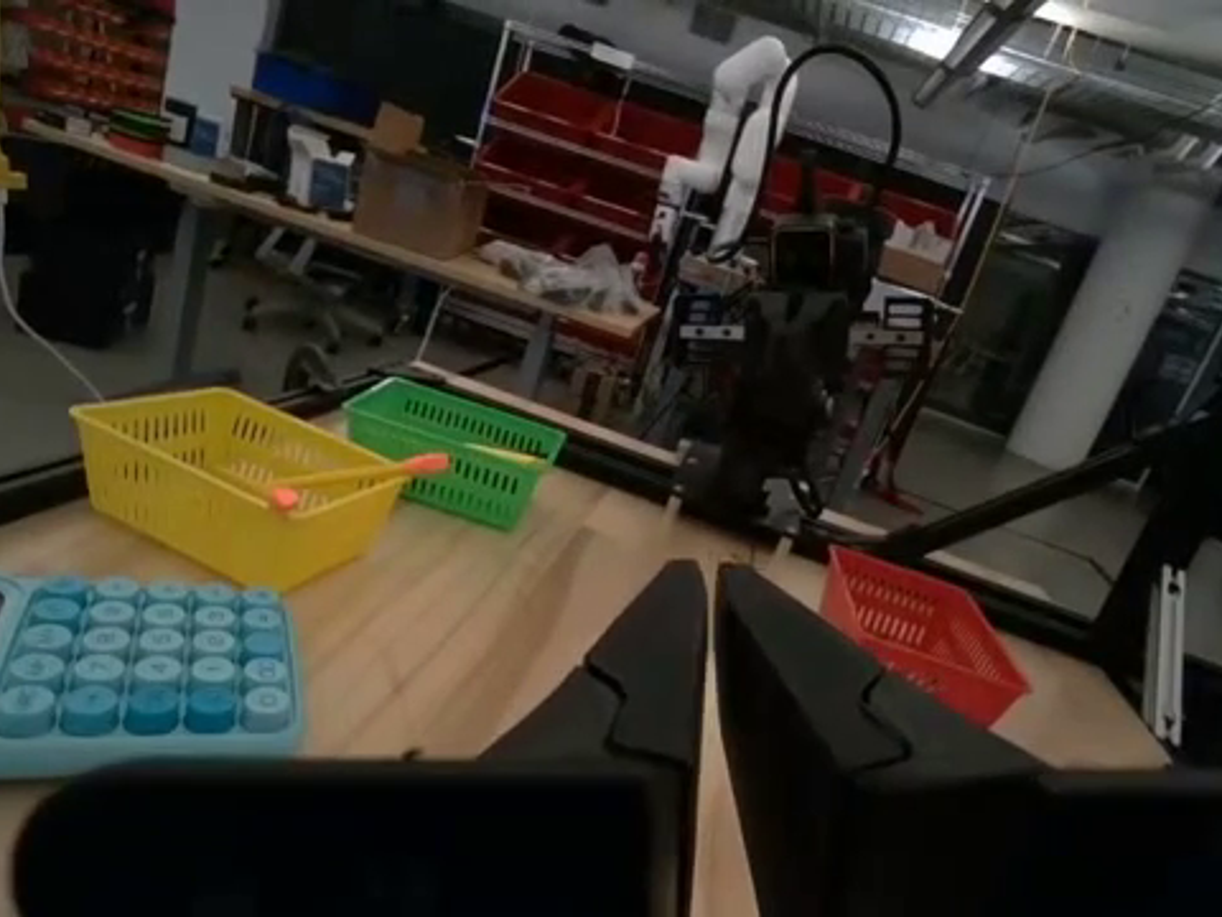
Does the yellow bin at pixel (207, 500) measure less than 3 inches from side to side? No.
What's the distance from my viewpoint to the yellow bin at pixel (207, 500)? Roughly 417 millimetres.
